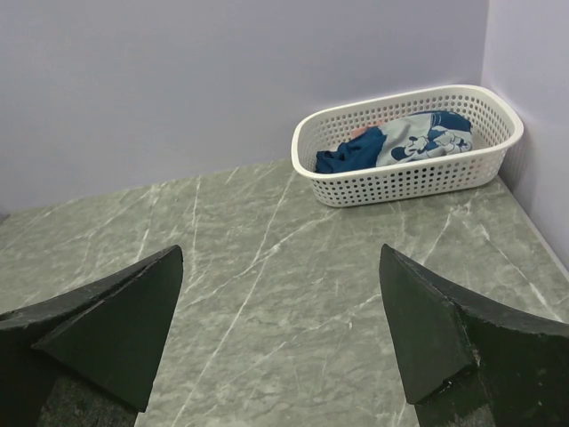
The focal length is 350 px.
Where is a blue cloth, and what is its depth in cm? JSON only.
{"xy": [423, 135], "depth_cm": 57.4}
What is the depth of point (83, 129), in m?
0.754
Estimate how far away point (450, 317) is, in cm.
8.1
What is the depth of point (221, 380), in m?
0.420
